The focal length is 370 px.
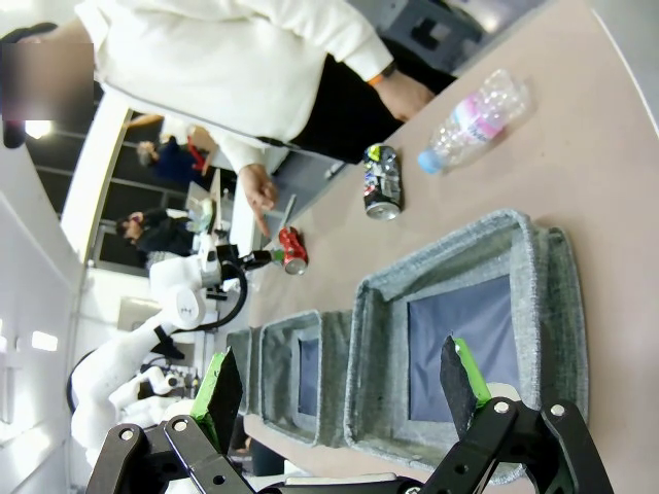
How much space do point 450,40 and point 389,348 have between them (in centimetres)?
146.0

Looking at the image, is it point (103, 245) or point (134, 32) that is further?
point (103, 245)

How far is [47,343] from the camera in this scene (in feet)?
11.388

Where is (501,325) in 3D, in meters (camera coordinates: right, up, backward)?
(0.179, -0.069, -0.354)

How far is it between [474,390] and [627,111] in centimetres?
32.1

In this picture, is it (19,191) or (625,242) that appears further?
(19,191)

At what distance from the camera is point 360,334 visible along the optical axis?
487 mm

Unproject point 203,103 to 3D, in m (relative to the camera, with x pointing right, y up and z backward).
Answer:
(-0.251, 0.314, -0.691)

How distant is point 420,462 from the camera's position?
31.7cm

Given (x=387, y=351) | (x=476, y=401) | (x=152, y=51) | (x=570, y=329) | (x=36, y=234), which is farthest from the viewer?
(x=36, y=234)

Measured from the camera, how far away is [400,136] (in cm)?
59.1

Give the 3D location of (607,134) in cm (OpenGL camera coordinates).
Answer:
(26.1, 11.6, -26.8)

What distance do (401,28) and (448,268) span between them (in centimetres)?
134.1

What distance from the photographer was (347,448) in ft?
1.901

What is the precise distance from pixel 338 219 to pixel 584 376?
0.565 m

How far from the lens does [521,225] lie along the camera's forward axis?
0.875 feet

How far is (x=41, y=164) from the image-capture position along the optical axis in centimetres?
391.1

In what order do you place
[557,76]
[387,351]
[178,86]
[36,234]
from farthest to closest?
[36,234]
[178,86]
[387,351]
[557,76]

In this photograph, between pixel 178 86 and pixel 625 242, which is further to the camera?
pixel 178 86

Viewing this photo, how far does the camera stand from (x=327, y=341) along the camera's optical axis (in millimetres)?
566

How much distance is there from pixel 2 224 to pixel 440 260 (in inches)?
130.90

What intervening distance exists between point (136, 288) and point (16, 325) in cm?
224.0

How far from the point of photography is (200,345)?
5544mm
